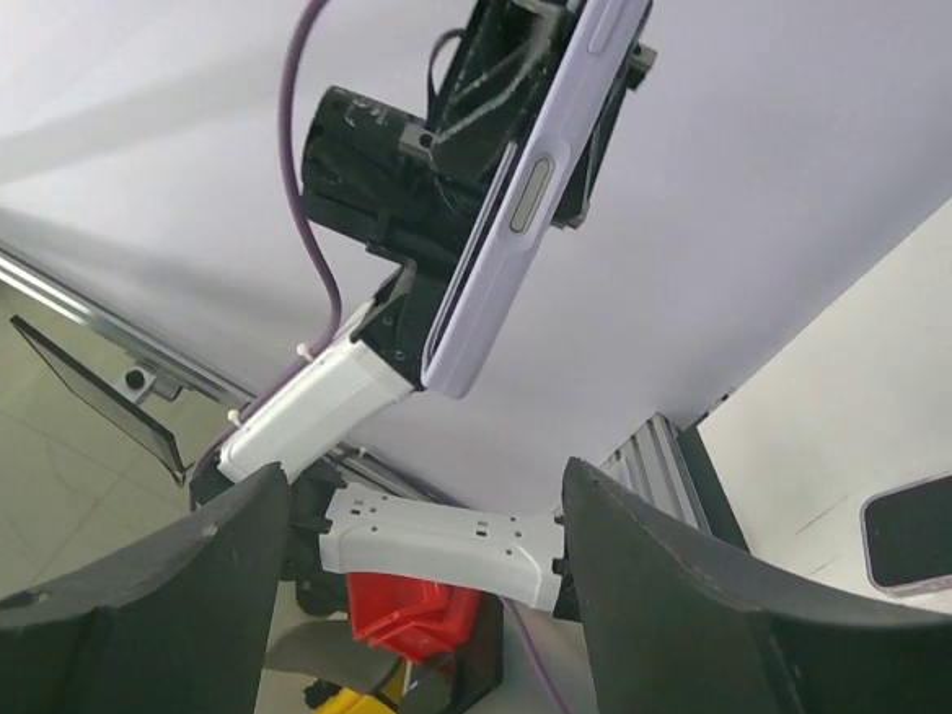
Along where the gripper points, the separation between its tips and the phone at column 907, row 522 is 12.4 cm.
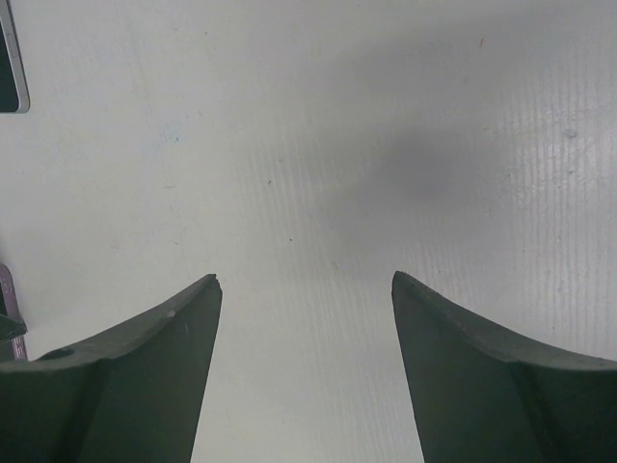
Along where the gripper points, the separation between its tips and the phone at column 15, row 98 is 20.1 cm.
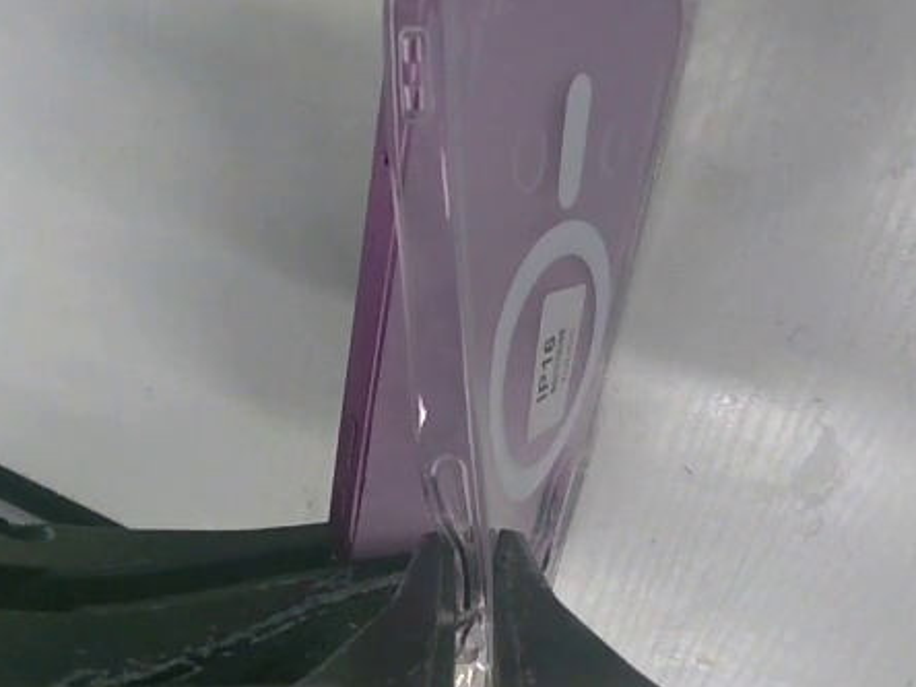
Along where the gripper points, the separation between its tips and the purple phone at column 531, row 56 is 6.3 cm.
